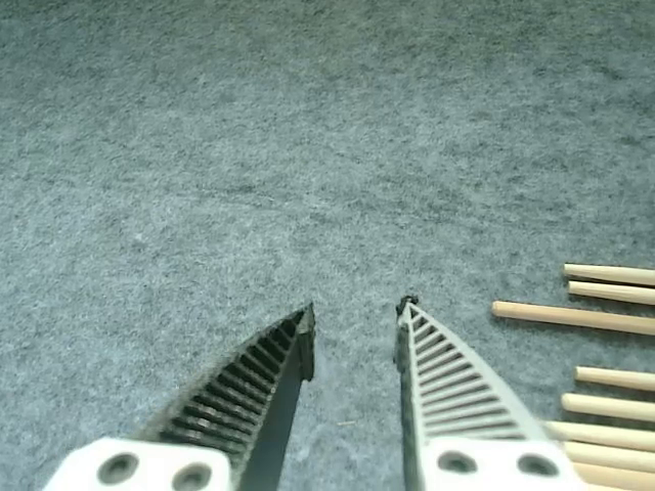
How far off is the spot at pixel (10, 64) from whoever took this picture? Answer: 32.2 cm
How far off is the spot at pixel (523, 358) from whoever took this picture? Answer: 16.6 cm
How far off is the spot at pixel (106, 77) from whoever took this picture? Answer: 29.4 cm
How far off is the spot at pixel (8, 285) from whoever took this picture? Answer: 22.6 cm
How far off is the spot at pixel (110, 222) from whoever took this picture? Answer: 23.4 cm
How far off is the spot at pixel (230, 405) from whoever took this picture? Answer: 9.1 cm
